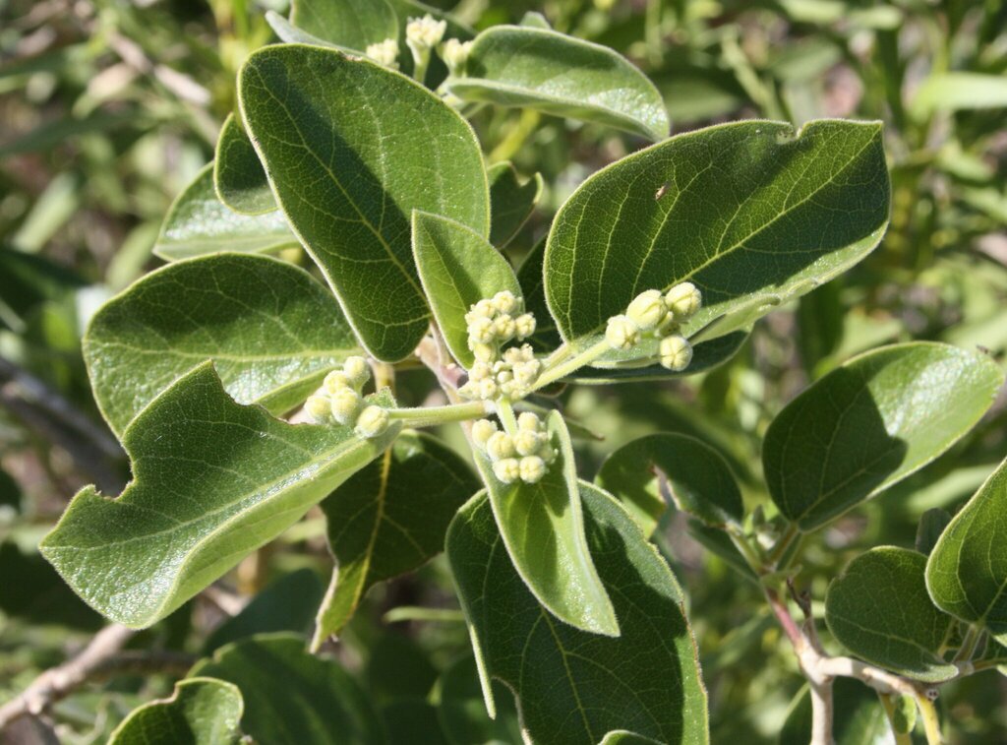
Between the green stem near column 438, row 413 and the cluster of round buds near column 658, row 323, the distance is 4 centimeters.
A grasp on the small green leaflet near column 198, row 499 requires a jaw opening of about 3 centimeters.
